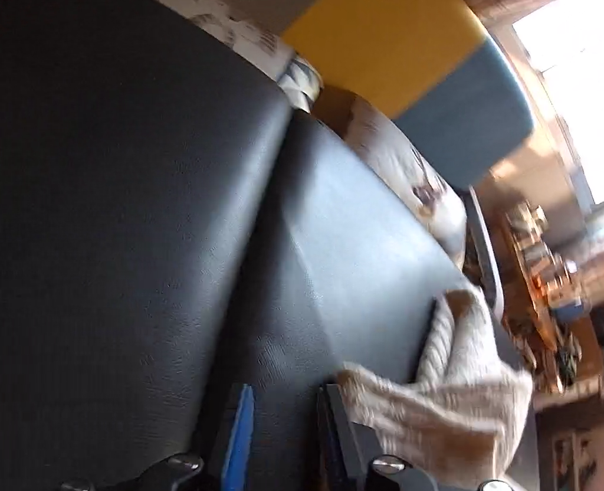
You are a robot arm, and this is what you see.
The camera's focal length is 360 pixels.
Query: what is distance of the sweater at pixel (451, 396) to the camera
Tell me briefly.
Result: It's roughly 26.0 cm from the lens.
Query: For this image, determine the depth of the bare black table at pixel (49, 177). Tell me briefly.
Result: Estimated at 18.5 cm.
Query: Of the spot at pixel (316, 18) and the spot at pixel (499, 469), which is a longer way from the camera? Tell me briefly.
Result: Farther: the spot at pixel (316, 18)
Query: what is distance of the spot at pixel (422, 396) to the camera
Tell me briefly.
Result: Its depth is about 26.1 cm.
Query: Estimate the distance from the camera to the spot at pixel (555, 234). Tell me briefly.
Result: Somewhere near 151.4 cm.
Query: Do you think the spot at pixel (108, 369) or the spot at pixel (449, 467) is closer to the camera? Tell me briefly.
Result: Pretty sure it's the spot at pixel (108, 369).
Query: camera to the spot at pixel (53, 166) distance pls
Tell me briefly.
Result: 19.0 cm from the camera.
